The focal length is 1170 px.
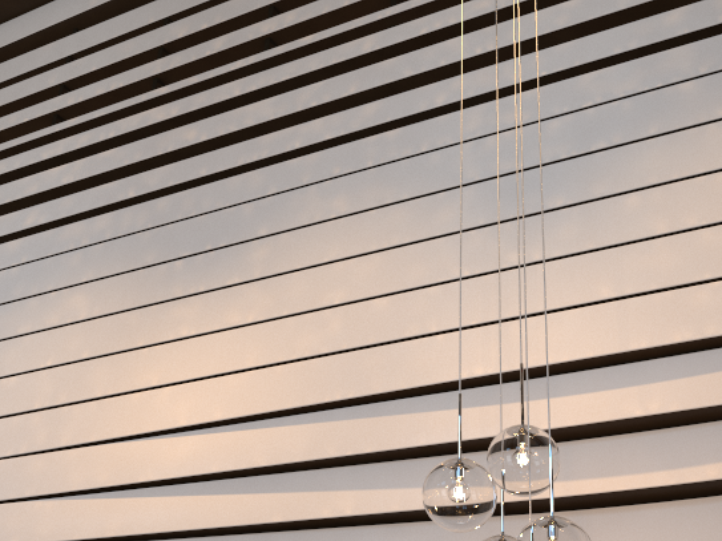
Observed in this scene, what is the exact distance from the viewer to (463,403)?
11.9 ft

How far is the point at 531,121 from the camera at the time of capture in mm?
3966

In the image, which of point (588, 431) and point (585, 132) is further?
point (585, 132)

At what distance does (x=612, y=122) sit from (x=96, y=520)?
221 centimetres

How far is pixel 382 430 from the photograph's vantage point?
3.70 m

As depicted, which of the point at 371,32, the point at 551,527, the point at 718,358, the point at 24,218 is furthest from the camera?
the point at 24,218

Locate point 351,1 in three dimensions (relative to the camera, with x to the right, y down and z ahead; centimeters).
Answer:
(-4, -108, 479)

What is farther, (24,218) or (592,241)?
(24,218)

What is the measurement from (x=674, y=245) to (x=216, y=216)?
5.80ft

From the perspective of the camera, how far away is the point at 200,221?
14.8 ft

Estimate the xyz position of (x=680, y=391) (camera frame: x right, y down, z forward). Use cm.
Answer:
(88, 34, 332)

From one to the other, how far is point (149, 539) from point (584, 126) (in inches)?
79.6

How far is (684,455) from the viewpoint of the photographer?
332 cm

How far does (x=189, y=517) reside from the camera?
392cm

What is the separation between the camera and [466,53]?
425 centimetres

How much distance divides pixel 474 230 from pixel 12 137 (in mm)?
2800

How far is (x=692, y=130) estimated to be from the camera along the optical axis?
3.65m

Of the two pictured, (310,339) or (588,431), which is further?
(310,339)

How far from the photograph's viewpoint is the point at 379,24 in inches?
183

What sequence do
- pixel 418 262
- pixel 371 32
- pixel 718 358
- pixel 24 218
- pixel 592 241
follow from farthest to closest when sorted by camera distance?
pixel 24 218 > pixel 371 32 > pixel 418 262 > pixel 592 241 > pixel 718 358

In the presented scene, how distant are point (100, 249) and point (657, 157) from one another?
2.23 metres

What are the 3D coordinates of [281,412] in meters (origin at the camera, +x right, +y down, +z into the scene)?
(-0.27, 0.48, 3.91)

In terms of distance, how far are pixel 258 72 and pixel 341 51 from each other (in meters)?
0.48
